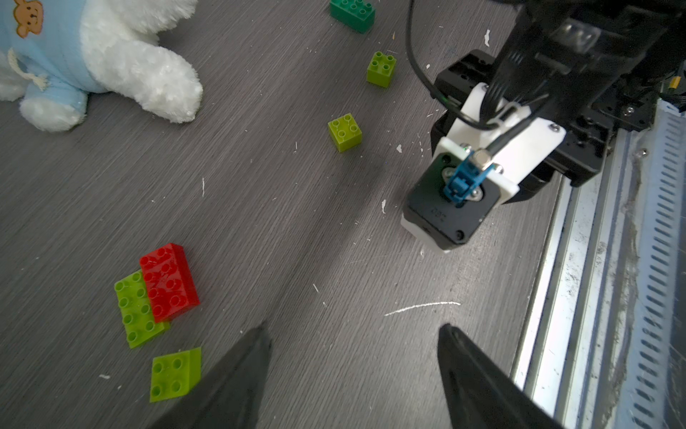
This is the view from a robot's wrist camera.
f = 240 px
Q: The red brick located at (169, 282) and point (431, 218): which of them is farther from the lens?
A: red brick located at (169, 282)
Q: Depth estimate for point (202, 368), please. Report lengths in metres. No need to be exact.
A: 0.22
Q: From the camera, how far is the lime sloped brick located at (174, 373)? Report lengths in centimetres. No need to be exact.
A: 21
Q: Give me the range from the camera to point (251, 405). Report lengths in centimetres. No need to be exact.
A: 8
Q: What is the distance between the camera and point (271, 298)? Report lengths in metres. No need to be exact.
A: 0.24
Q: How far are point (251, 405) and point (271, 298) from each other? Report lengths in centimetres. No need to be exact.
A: 17
